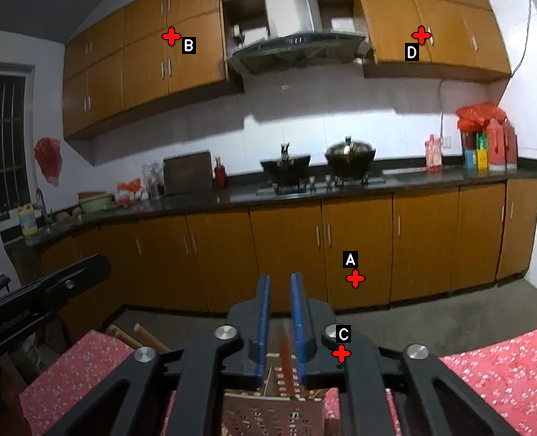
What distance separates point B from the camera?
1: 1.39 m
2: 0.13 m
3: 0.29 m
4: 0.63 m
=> 1
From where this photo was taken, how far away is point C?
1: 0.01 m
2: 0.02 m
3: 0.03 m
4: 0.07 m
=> 4
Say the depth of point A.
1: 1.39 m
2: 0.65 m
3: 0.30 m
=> 1
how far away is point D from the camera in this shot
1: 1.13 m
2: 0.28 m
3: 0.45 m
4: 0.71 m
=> 1
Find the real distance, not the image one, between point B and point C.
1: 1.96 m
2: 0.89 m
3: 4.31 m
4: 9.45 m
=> 1
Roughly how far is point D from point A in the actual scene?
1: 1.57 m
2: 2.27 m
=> 1
